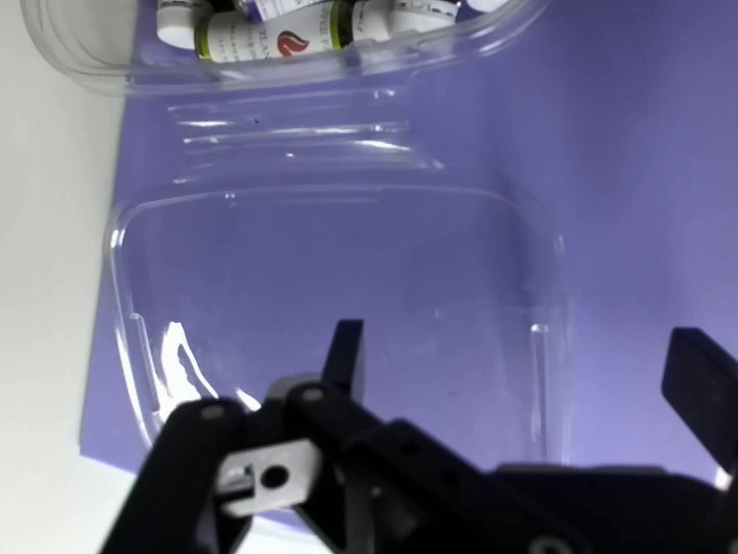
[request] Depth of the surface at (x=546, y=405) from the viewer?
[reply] 20.4 centimetres
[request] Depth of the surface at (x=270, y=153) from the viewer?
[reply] 24.1 centimetres
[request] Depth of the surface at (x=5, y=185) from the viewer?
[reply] 29.4 centimetres
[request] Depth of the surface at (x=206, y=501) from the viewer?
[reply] 8.8 centimetres
